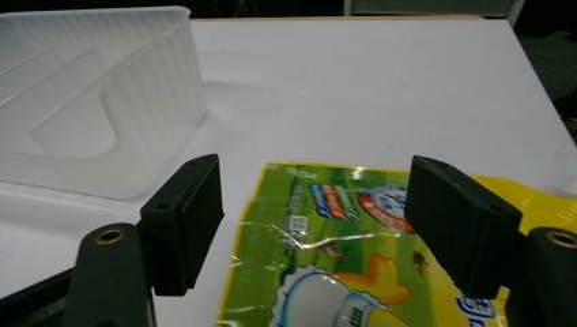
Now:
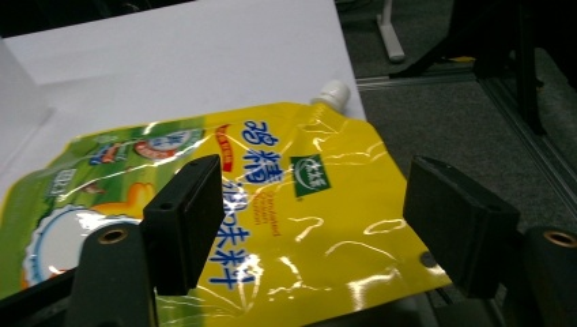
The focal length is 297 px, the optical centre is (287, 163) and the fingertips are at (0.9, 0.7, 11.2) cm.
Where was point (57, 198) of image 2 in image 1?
[297, 252]
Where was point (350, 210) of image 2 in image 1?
out of view
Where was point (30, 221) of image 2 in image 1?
[272, 274]
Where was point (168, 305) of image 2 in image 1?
out of view
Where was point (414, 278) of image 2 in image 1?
out of view
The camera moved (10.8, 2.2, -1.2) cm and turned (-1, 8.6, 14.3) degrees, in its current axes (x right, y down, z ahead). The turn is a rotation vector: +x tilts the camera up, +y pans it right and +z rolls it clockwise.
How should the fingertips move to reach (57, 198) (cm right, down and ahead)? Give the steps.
Match in image 1: (297, 252)
Lens distortion: small
With the camera's turn undone = (297, 252) rotated by (1, -8.6, -14.3) degrees = (274, 247)
Parallax in x = 274 - 57 = 217 px
Pixels from centre = 274 - 287 = -13 px
Depth = (focal length × move right - pixels from centre × move ahead) / parallax = (297 × 10.8 - (-13) × (-1.2)) / 217 = (3207.6 - 15.6) / 217 = 3192 / 217 = 14.7 cm
Right of the camera = (x - centre x) × depth / focal length = (57 - 287) × 14.7 / 297 = -11.4 cm
Down from the camera = (y - centre y) × depth / focal length = (198 - 163) × 14.7 / 297 = 1.7 cm
From the fingertips = (right, down, depth) - fingertips = (-11.4, 1.7, 14.7) - (0.9, 0.7, 11.2) = (-12.3, 1.0, 3.5) cm
If I closed now, would that point be between the fingertips? no
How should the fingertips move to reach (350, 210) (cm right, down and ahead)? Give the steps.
Match in image 1: out of view, so can't triangulate
Depth ≈ 14.8 cm
Right of the camera = (x - centre x) × depth / focal length = (350 - 287) × 14.8 / 297 = 3.1 cm
Down from the camera = (y - centre y) × depth / focal length = (210 - 163) × 14.8 / 297 = 2.3 cm
From the fingertips = (right, down, depth) - fingertips = (3.1, 2.3, 14.8) - (0.9, 0.7, 11.2) = (2.2, 1.6, 3.6) cm
If I closed now, would that point be between the fingertips? no
